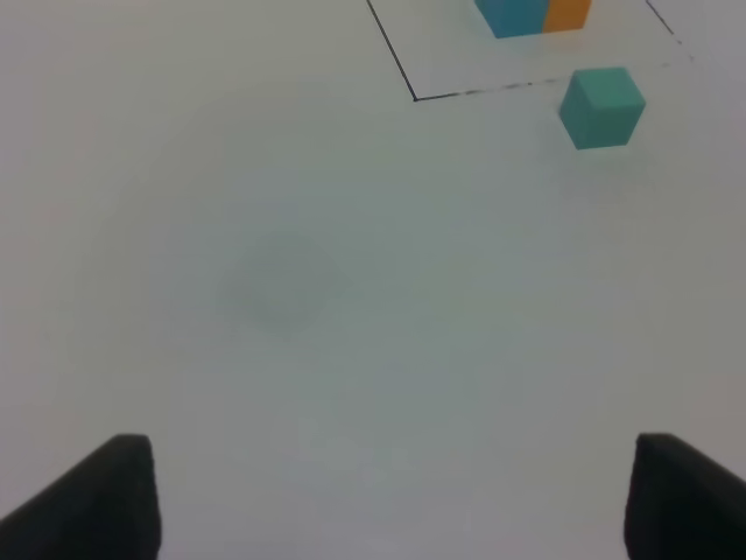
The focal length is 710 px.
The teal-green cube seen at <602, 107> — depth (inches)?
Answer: About 18.5 inches.
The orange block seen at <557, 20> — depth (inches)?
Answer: About 22.6 inches.
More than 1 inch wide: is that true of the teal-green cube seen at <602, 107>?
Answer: Yes.
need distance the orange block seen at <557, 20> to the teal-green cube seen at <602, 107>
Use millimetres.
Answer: About 140 millimetres.
